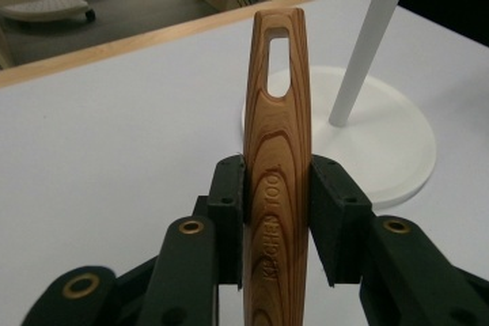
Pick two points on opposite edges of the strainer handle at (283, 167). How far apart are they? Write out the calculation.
Physical size ≈ 2.0 cm
Edge pixels: (246, 167), (309, 167)
Size in the image = 309 - 246 = 63 px
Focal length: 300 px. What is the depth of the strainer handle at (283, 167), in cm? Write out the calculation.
Depth = focal length * physical size / size in the image = 300 * 2.0 / 63 = 9.5 cm
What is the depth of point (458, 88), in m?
0.390
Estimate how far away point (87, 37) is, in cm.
165.5
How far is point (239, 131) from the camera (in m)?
0.318
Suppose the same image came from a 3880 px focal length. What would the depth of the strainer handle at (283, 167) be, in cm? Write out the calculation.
Depth = focal length * physical size / size in the image = 3880 * 2.0 / 63 = 123.2 cm
